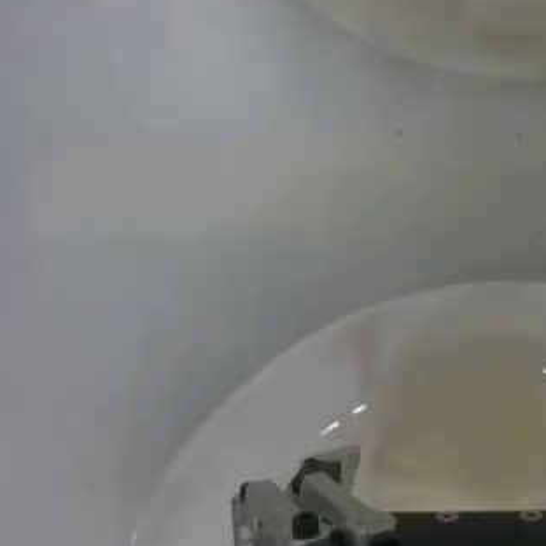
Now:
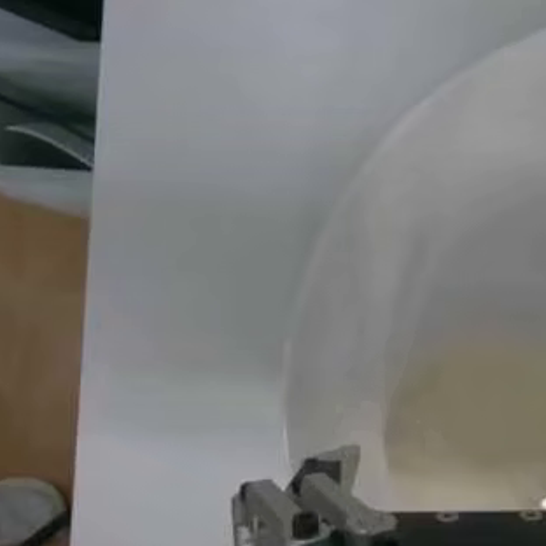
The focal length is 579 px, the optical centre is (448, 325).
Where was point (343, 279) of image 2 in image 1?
out of view
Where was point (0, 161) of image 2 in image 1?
out of view
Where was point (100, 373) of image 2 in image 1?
out of view
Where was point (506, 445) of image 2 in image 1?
out of view
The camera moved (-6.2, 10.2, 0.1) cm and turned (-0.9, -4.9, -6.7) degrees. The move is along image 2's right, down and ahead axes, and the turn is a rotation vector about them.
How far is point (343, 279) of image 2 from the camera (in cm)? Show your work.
Match in image 1: out of view, so can't triangulate
Depth by eye ~ 23.7 cm
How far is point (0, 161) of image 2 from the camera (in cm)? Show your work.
Match in image 1: out of view, so can't triangulate
Depth by eye ~ 75.4 cm
